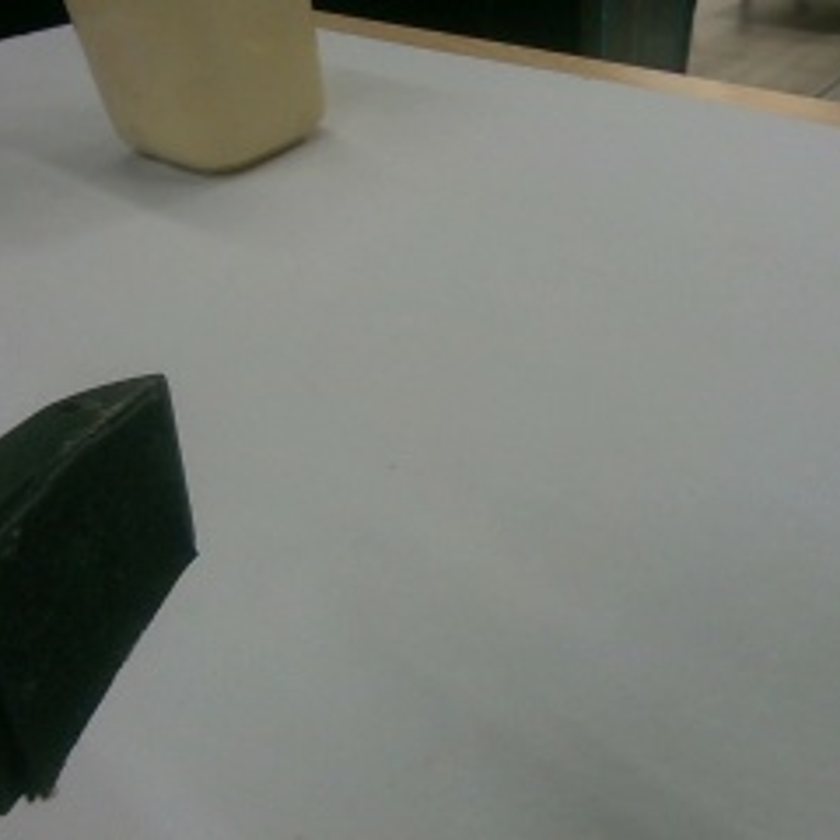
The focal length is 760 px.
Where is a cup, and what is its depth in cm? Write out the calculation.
Location: (204, 71)
Opposite edges: (96, 87), (320, 87)
Span in the image = 320 - 96 = 224 px
Physical span ~ 10.0 cm
Distance from the camera = focal length * physical span / span in the image = 760 * 10.0 / 224 = 33.9 cm
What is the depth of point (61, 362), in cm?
24.5
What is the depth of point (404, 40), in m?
0.561
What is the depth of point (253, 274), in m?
0.284
